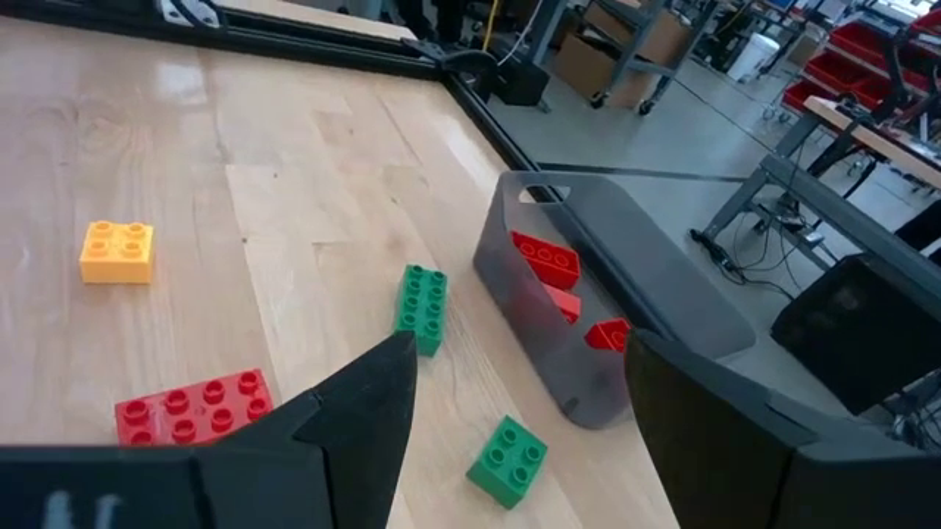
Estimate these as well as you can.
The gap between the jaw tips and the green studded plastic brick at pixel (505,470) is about 7.0 inches.
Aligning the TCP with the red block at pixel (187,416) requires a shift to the left.
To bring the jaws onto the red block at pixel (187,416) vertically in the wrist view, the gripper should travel 3.5 inches down.
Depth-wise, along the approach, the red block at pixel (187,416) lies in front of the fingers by 3.5 inches.
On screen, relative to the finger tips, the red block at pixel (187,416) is lower.
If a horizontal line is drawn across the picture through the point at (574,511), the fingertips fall above it.
